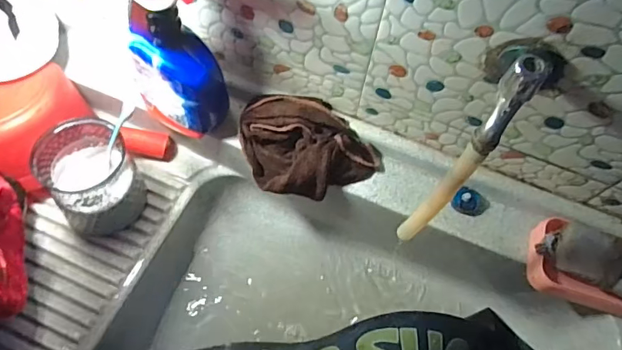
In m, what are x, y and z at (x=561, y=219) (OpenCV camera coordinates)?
(0.300, 0.052, 0.554)

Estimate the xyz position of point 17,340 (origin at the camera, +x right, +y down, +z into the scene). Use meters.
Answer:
(-0.334, 0.187, 0.529)

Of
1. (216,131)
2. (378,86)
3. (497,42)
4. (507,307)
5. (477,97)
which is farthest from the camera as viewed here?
(507,307)

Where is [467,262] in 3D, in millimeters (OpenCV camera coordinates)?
(232, 129, 691)

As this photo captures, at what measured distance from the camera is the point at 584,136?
46.6 cm

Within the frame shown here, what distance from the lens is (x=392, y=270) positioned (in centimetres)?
70.8

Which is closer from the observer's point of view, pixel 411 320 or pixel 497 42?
pixel 497 42

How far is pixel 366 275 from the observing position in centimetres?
70.8

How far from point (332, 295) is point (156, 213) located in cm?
28.7

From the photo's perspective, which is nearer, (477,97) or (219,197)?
(477,97)

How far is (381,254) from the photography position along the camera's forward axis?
27.88 inches

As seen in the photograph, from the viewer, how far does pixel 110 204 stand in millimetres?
553

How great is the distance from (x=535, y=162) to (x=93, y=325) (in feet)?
1.818

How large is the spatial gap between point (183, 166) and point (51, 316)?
247mm

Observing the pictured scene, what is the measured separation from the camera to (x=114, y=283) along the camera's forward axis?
22.57 inches

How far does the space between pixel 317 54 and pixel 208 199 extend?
0.976 feet

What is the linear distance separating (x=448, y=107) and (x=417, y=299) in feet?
1.065

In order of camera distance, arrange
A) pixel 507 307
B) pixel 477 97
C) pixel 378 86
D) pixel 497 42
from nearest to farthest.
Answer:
pixel 497 42, pixel 477 97, pixel 378 86, pixel 507 307

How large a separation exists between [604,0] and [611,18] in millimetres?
19

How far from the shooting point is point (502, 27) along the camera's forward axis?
39.0cm

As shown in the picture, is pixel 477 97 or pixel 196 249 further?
pixel 196 249

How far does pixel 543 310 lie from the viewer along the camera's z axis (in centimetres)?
63.5

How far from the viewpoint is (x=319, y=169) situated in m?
0.569
